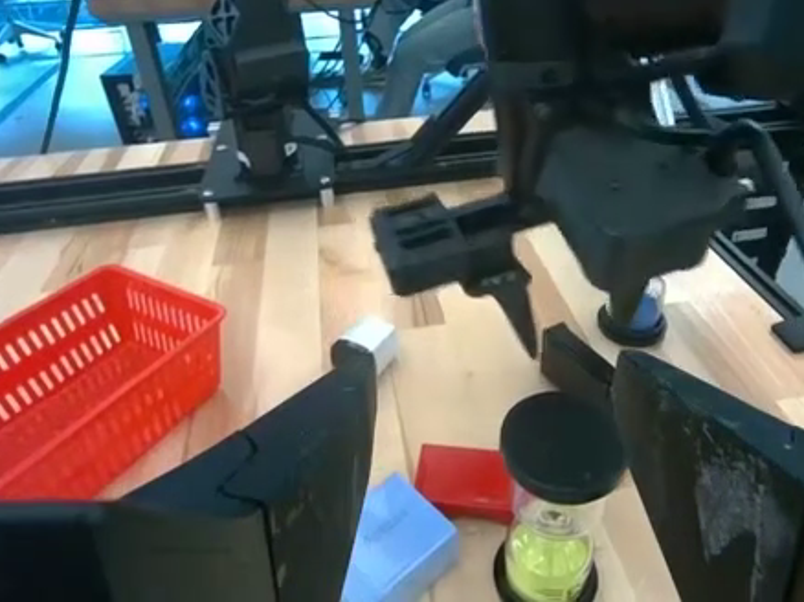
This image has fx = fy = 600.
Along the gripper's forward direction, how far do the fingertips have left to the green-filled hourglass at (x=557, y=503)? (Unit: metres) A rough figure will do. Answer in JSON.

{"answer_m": 0.07}

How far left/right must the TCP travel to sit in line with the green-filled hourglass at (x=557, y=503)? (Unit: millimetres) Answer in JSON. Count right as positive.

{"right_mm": 26}

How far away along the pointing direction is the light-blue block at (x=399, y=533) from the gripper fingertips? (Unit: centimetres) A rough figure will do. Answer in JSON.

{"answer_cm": 11}

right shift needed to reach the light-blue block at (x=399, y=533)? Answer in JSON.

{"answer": false}

